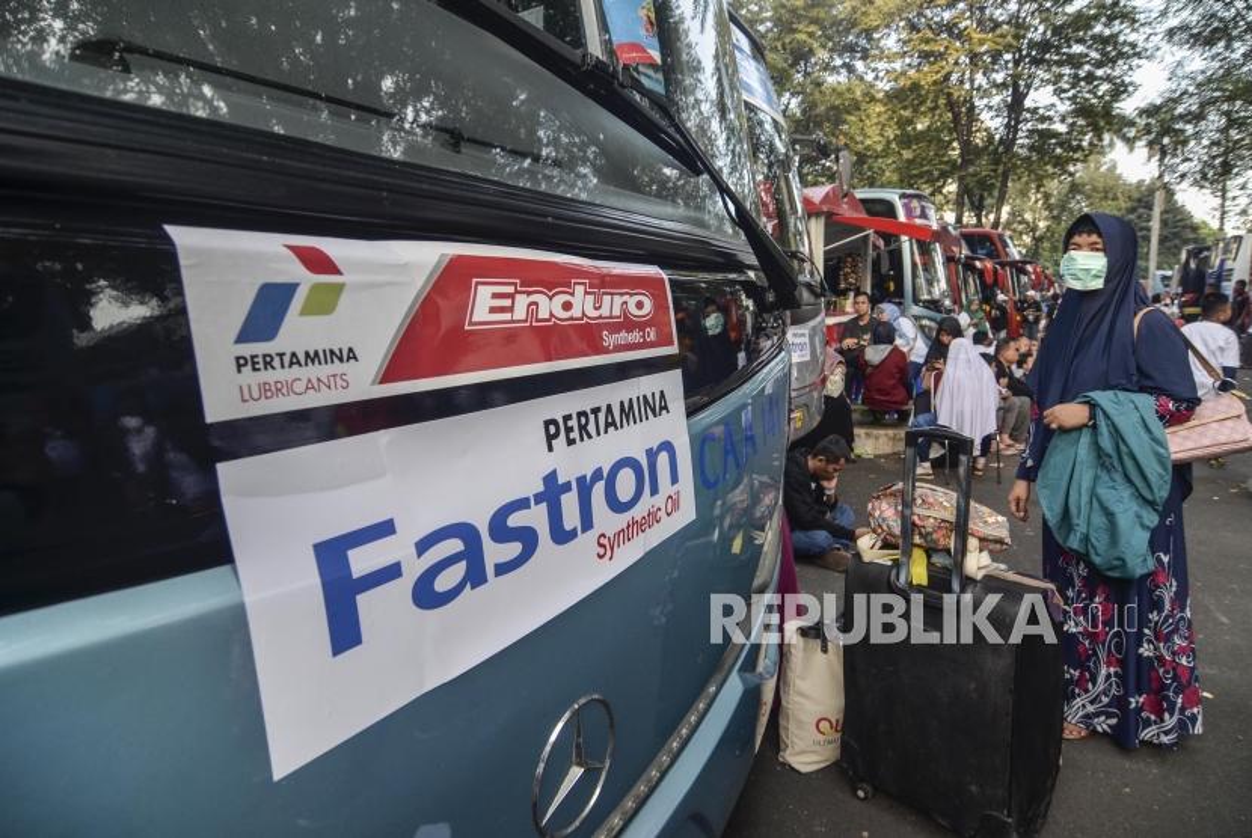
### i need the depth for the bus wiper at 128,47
115 cm

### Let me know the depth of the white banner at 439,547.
123 cm

